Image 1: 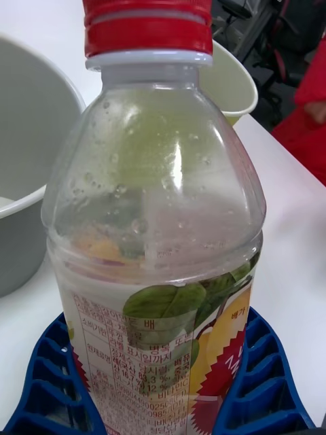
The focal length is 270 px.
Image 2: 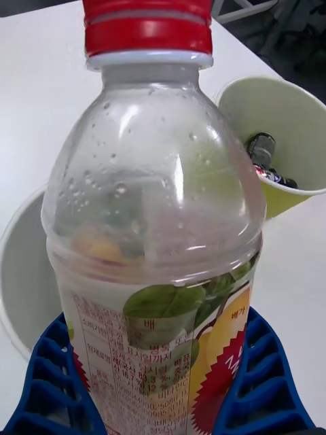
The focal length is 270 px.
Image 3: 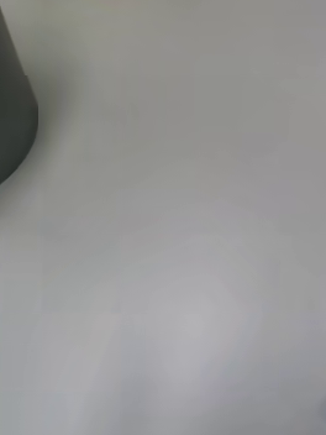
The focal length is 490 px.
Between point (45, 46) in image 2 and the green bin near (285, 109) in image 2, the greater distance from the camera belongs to point (45, 46) in image 2.
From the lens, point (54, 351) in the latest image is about 39.6 cm away.
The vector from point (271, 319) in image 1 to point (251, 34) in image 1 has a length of 270.5 cm.
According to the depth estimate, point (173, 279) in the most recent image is 40.6 cm from the camera.
